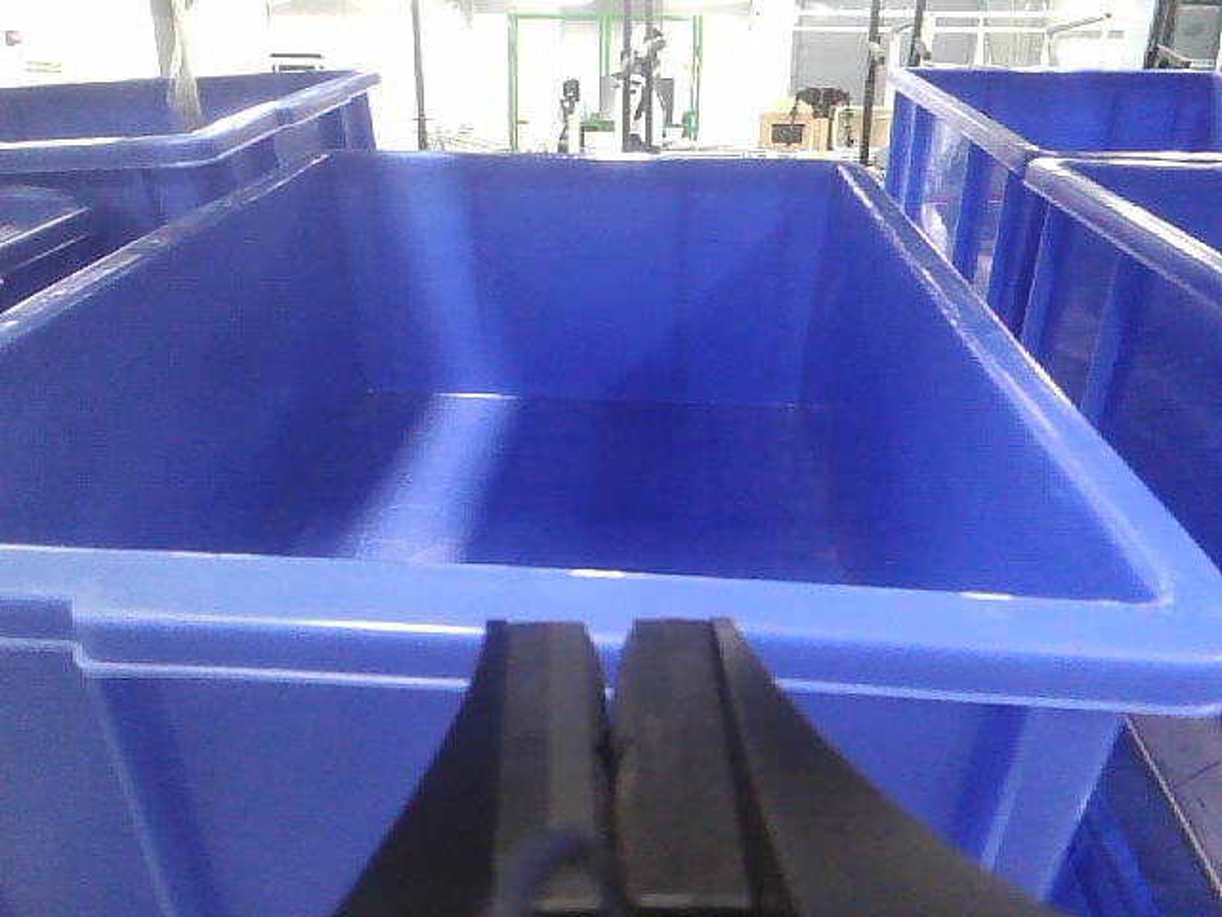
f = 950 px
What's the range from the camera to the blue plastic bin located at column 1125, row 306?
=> Maybe 17.7 inches.
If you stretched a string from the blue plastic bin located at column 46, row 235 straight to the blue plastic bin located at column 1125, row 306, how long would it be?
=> approx 20.0 inches
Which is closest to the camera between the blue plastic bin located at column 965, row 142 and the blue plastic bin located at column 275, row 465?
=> The blue plastic bin located at column 275, row 465 sits closer.
